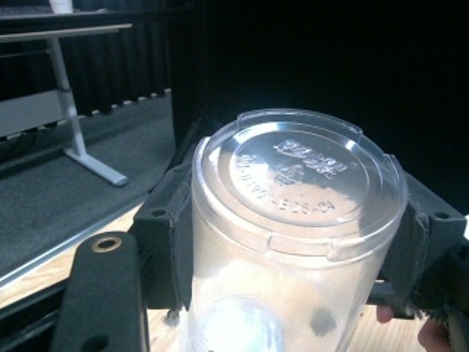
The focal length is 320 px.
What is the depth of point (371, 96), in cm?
93.5
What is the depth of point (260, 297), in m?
0.077
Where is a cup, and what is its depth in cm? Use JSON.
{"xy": [299, 187], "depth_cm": 7.9}
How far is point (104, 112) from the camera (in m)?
2.270
